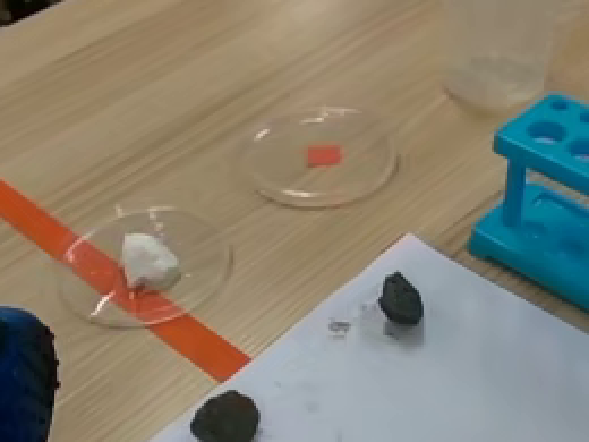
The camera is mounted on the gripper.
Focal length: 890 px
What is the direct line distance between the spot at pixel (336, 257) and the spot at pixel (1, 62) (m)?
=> Looks like 0.324 m.
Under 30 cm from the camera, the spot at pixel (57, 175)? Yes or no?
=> no
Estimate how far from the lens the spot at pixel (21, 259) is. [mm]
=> The spot at pixel (21, 259) sits about 488 mm away.
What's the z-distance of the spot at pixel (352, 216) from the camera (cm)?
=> Approximately 49.8 cm.
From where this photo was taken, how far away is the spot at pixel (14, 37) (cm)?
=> The camera is 68.7 cm from the spot at pixel (14, 37).
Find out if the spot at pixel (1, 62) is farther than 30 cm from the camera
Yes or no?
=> yes
